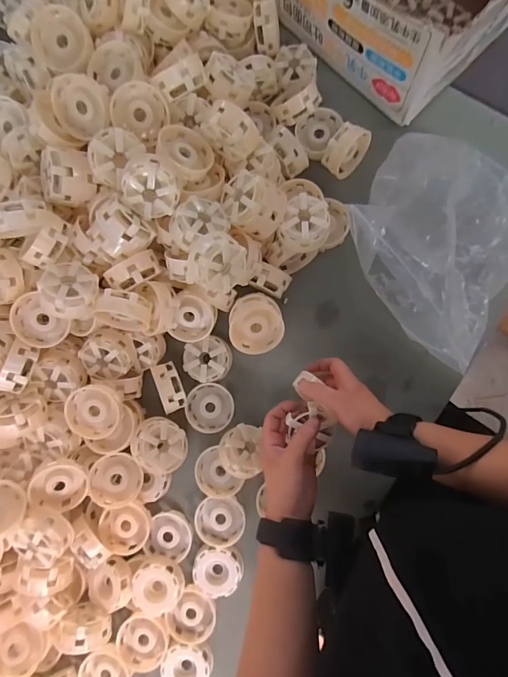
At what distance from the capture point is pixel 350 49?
51.0cm

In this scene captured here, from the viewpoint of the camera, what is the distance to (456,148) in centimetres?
49.8

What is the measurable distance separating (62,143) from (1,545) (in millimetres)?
507

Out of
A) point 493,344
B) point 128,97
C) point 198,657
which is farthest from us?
point 493,344

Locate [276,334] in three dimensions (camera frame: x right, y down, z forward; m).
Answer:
(0.028, -0.005, 0.499)

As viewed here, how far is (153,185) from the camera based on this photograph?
43.2 centimetres

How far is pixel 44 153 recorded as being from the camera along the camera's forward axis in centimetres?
47.7

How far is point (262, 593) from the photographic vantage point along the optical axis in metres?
0.365

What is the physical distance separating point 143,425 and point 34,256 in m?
0.243

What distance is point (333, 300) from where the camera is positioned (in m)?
0.551

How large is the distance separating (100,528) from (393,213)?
577 millimetres

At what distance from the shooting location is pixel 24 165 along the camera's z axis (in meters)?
0.497

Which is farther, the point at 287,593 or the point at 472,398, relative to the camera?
the point at 472,398

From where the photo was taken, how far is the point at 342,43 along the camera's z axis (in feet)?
1.689

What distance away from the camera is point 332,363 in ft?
1.530

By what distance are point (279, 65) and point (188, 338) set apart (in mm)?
414

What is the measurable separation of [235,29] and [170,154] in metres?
0.243

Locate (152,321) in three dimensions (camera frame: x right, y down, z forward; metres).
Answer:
(-0.129, -0.022, 0.491)

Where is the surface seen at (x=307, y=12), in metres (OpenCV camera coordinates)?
(0.072, -0.439, 0.523)

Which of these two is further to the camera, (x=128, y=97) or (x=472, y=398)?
(x=472, y=398)

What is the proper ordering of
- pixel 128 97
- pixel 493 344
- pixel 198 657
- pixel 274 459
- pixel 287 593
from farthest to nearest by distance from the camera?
pixel 493 344, pixel 198 657, pixel 128 97, pixel 274 459, pixel 287 593

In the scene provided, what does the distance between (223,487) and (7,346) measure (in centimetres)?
33.0

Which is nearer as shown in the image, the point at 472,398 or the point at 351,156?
the point at 351,156
